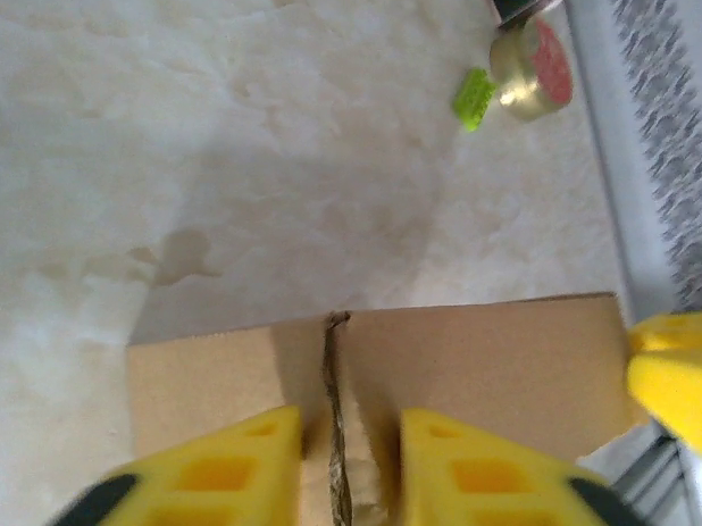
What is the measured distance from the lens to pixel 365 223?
0.31 meters

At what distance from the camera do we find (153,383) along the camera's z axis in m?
0.16

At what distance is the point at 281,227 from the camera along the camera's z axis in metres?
0.26

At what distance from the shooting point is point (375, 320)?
9.7 centimetres

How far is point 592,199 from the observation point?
1.893 ft

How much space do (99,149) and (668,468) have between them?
0.73 metres

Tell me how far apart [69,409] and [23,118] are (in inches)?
4.93

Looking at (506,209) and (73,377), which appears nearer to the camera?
(73,377)

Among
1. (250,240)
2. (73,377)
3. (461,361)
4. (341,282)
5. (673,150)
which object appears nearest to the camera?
(461,361)

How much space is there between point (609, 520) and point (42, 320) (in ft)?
0.67

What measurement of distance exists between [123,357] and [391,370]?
5.98 inches

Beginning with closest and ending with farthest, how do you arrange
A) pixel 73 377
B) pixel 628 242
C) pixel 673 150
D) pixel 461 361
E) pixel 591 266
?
pixel 461 361, pixel 73 377, pixel 591 266, pixel 673 150, pixel 628 242

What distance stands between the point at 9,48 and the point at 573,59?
657 mm

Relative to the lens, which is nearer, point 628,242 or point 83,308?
point 83,308

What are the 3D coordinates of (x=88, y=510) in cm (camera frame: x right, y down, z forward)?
(-3.3, 3.1, 5.5)

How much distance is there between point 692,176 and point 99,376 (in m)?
0.71

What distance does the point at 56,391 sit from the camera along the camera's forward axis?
0.18 meters

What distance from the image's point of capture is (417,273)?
0.33 m

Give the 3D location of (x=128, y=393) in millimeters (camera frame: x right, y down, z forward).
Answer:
(-93, 55, 184)

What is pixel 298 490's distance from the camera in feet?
0.29

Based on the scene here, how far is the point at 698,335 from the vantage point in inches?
7.15

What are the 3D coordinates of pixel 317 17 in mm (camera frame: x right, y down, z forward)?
(-23, -172, 313)

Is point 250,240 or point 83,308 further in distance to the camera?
point 250,240
